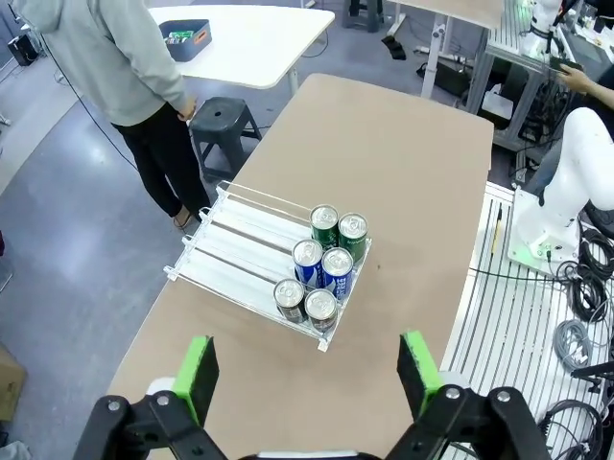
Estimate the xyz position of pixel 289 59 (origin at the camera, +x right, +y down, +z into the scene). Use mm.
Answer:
(-68, -603, 1106)

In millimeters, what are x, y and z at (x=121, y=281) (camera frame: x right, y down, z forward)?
(-1037, 272, 1710)

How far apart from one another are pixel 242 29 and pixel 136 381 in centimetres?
133.5

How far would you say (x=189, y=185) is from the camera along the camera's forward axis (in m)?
1.41

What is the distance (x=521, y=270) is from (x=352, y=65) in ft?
7.24

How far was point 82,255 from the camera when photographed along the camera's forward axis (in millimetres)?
1808

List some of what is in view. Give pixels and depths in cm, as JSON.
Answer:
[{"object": "dispenser", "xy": [241, 257], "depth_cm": 73.4}]

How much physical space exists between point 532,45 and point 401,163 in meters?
1.21

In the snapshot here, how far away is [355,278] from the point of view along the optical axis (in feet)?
2.26

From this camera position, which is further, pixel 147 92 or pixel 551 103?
pixel 551 103

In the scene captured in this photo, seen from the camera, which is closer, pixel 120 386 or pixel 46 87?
pixel 120 386

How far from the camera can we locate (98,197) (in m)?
2.02

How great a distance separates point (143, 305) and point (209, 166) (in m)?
0.92

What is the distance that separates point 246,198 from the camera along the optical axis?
81.1 centimetres

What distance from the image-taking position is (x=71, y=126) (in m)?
2.47

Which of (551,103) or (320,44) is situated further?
(320,44)

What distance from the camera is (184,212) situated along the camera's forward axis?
70.15 inches

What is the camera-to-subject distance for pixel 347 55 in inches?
101.05
